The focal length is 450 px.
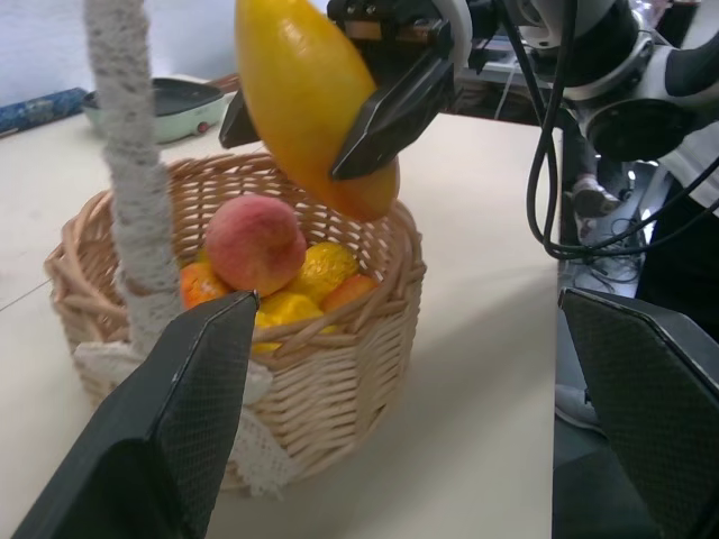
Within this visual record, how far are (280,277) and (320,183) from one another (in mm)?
107

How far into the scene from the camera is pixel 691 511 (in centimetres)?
6.3

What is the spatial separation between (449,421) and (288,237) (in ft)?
0.481

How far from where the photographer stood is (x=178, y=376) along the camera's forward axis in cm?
6.4

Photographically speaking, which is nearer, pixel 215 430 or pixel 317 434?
pixel 215 430

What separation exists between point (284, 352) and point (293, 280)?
123 mm

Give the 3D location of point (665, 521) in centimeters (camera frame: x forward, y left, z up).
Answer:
(6.8, -4.8, -3.9)

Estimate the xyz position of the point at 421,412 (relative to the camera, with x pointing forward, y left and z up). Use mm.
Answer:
(266, -38, -85)

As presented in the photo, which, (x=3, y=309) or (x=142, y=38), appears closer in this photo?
(x=142, y=38)

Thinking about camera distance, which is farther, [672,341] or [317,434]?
[317,434]

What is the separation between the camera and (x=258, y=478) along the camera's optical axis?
0.673 ft

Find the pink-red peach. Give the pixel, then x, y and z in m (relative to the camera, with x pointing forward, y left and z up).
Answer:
(255, 241), at (0.258, 0.060, 0.017)

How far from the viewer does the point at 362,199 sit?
18.5 centimetres

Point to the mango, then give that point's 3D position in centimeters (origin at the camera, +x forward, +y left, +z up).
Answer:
[309,97], at (15.4, 1.7, 6.1)

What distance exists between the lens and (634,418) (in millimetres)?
75

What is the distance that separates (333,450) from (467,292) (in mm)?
195

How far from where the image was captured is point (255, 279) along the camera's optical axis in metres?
0.261

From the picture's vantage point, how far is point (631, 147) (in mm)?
318

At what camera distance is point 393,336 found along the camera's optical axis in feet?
0.682
